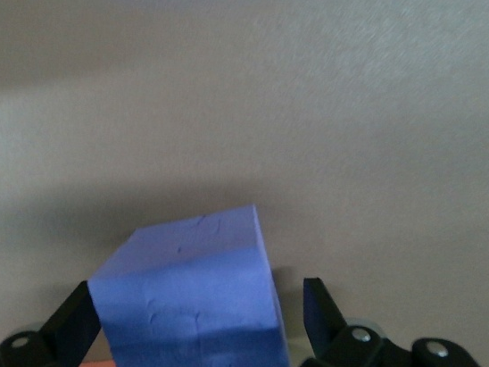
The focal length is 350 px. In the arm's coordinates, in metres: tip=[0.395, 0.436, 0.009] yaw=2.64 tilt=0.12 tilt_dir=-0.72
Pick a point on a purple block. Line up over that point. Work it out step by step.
Purple block: pixel (190, 295)
Spot straight below the gripper: (203, 283)
Error right in the picture: about 0.005 m (as if seen from straight overhead; perspective puts the point's pixel left of the landing spot)
Error up in the picture: about 0.019 m (as if seen from straight overhead; perspective puts the point's pixel below the landing spot)
Picture right, in the arm's axes = (cos(yaw), sin(yaw)) = (cos(2.64), sin(2.64)) = (-0.877, 0.481)
Picture up, in the arm's axes = (-sin(yaw), cos(yaw)) = (-0.481, -0.877)
Move = error right * picture right + error up * picture up = 0.005 * (-0.877, 0.481) + 0.019 * (-0.481, -0.877) = (-0.014, -0.014) m
Goal = tip + move = (0.395, 0.436) + (-0.014, -0.014) = (0.381, 0.422) m
Length of the move = sqrt((-0.014)^2 + (-0.014)^2) = 0.01980 m
Already lined up (within 0.02 m)? 0.01980 < 0.02, so yes
